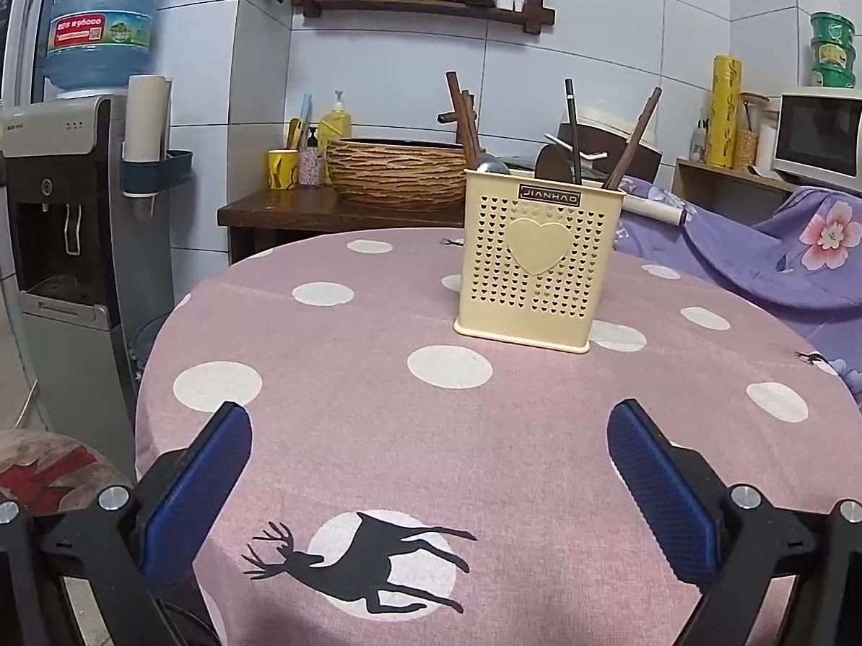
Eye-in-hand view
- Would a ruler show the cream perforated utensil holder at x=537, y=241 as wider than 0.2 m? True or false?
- False
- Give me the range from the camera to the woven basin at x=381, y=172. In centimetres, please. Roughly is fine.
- 91 cm
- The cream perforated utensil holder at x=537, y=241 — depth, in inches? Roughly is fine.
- 15 in
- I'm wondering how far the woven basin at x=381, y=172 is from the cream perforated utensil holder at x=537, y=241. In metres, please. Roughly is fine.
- 0.59 m
